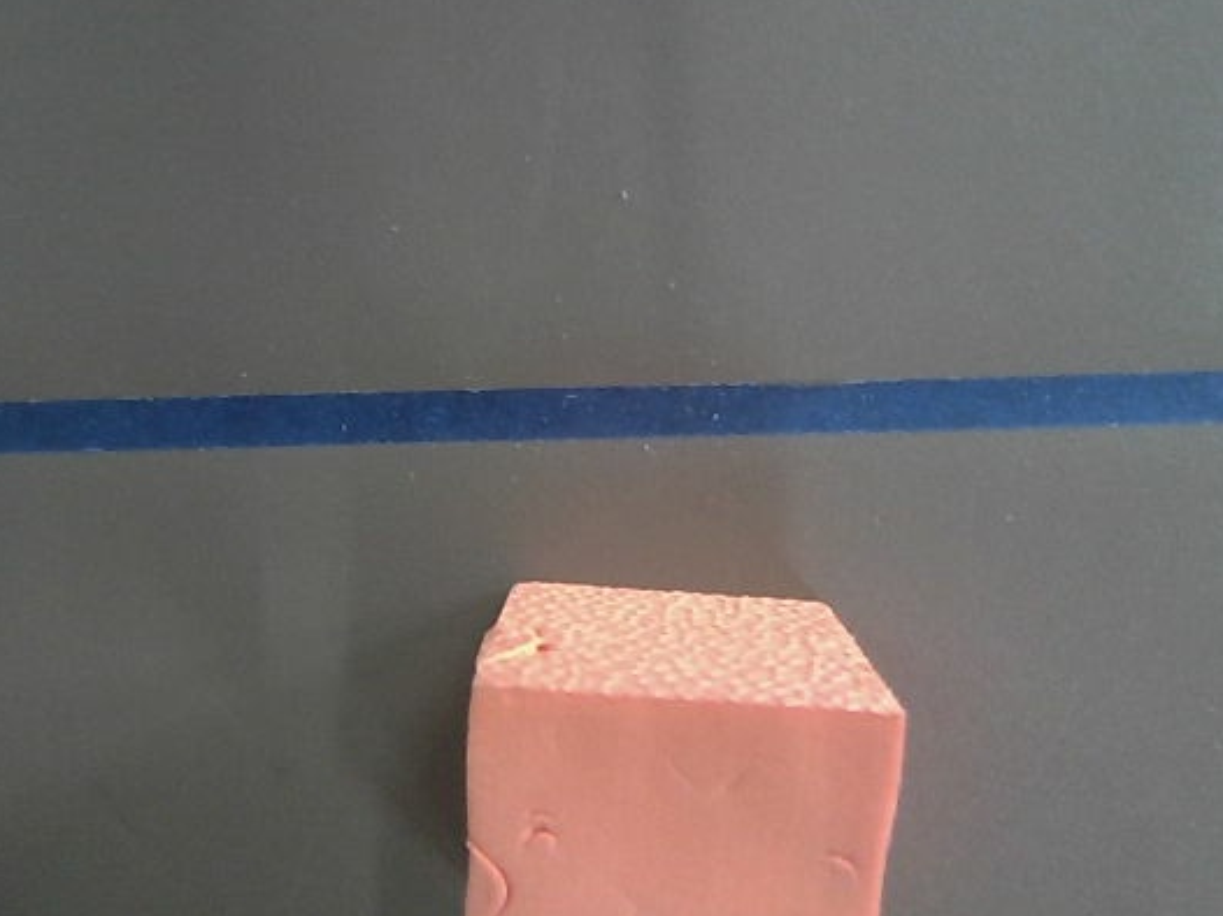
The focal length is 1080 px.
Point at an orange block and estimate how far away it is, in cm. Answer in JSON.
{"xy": [689, 754], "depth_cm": 15.1}
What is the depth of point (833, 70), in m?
0.205
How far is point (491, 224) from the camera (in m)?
0.205
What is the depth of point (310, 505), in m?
0.207
